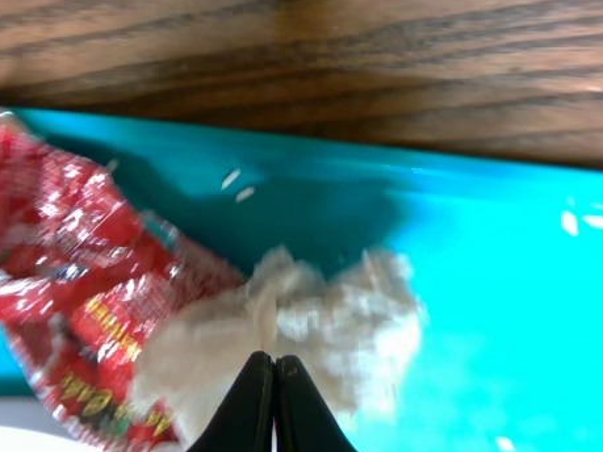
> When listing objects in order starting from the image's left edge, does the red wrapper come before or after the gripper?
before
> In a mirror-image copy of the picture, is the red wrapper farther right than the crumpled white tissue?
yes
